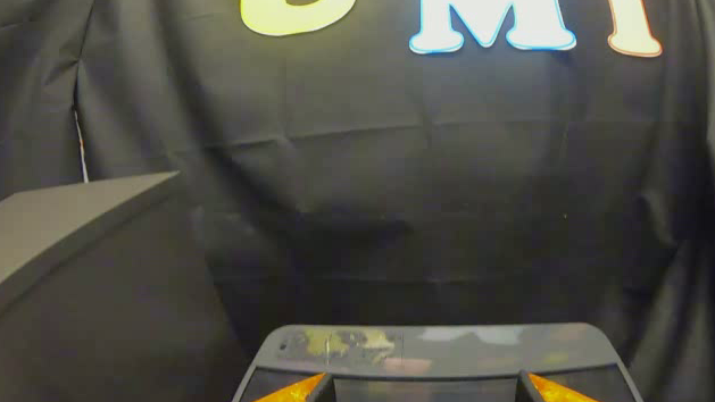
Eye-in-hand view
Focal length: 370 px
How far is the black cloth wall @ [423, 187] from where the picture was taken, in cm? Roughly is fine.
80 cm from the camera.

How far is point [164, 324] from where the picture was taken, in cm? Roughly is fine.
25 cm from the camera.

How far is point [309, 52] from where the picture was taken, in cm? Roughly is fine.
78 cm from the camera.

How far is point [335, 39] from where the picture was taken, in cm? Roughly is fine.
76 cm from the camera.

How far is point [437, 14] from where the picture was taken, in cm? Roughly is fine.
70 cm from the camera.

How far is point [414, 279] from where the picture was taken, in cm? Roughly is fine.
86 cm from the camera.

